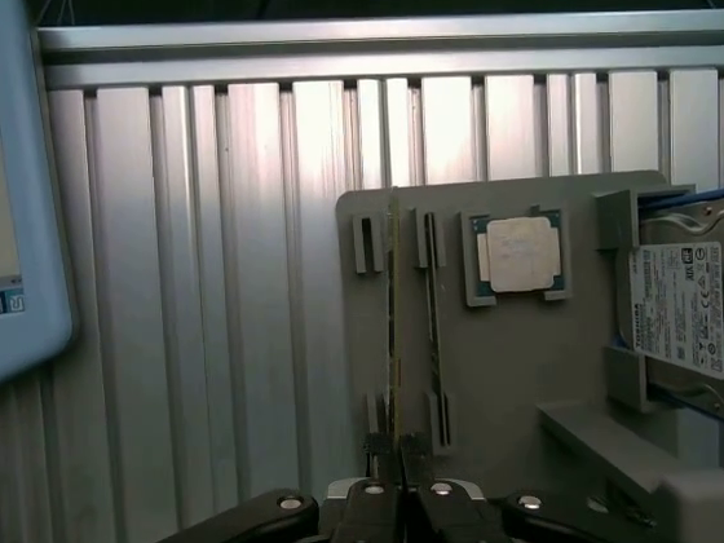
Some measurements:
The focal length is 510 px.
Along the viewing direction, how far away is the hard drive located at (693, 314)?
1) 24 centimetres
2) 3 centimetres
3) 11 centimetres
4) 6 centimetres
=> 1) 24 centimetres
Not the pixel distance, the real one: how far is the surface at (8, 498) from the silver processor chip located at (520, 254)?
1) 55 centimetres
2) 35 centimetres
3) 86 centimetres
=> 2) 35 centimetres
Tell me how far into the scene the surface at (608, 357) sits, measured from the camera.
1) 31 centimetres
2) 14 centimetres
=> 1) 31 centimetres
Give me the range from the camera to the surface at (416, 127).
1) 62 centimetres
2) 32 centimetres
=> 2) 32 centimetres
What distance is the silver processor chip located at (520, 254) from the camera at?
1) 30 centimetres
2) 14 centimetres
=> 1) 30 centimetres
